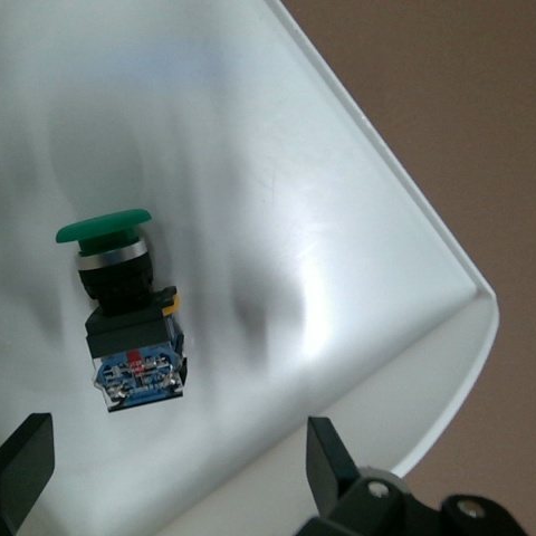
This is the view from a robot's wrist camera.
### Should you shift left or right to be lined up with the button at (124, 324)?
left

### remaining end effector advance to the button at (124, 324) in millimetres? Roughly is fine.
11 mm

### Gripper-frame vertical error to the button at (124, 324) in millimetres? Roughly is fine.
up 37 mm

